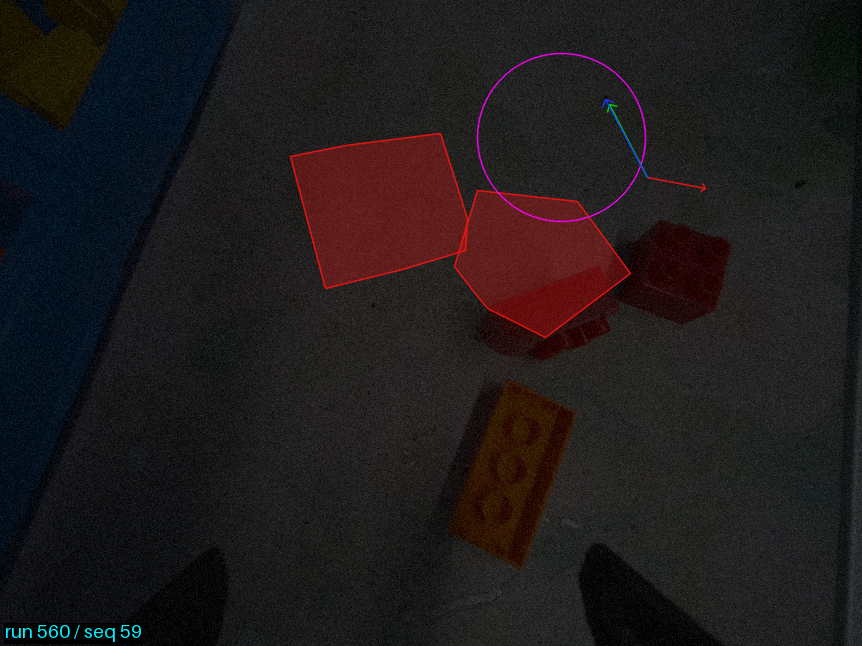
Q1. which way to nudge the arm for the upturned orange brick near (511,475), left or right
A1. Right.

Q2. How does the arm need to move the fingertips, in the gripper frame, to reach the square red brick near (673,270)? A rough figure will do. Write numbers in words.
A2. One hundred fifteen millimetres to the right; forty-five millimetres up; eighty-nine millimetres forward.

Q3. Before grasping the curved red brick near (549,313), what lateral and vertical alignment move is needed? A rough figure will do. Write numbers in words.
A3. Fifty-seven millimetres to the right; thirty-four millimetres up.

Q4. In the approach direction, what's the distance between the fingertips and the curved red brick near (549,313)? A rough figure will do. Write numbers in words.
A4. Seventy millimetres.

